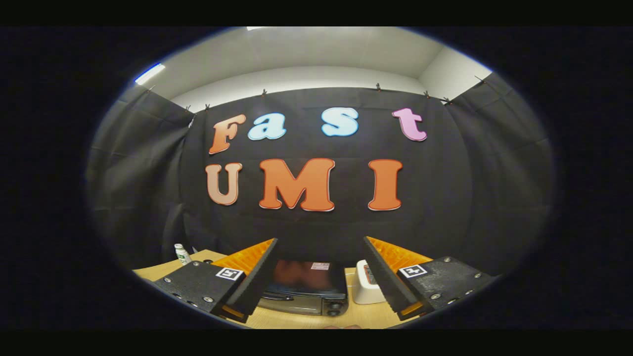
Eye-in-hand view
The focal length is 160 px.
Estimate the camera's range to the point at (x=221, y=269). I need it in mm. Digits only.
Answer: 69
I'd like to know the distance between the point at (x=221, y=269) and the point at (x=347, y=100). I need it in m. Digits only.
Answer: 0.950
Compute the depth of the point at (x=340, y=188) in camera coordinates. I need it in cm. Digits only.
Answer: 73.4
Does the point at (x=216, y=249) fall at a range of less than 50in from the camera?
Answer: yep
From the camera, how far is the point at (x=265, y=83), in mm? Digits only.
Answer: 1411
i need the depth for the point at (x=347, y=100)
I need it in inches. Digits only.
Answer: 30.8
